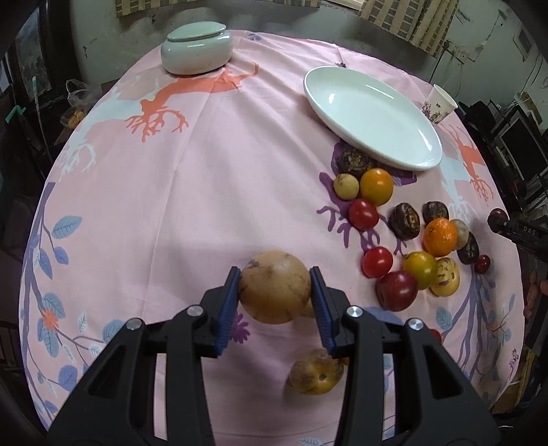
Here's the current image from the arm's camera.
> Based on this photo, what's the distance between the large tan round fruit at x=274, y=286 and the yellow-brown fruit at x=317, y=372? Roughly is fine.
Looks like 9 cm.
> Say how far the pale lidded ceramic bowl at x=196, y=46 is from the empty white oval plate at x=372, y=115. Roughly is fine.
About 32 cm.
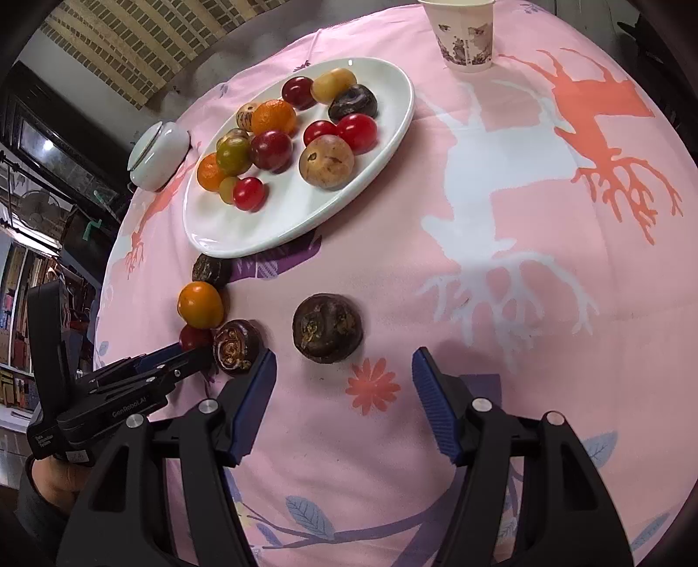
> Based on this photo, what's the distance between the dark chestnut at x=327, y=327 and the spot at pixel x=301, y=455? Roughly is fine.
Looks like 9 cm.
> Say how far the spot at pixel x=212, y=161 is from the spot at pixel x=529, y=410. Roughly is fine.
About 34 cm.
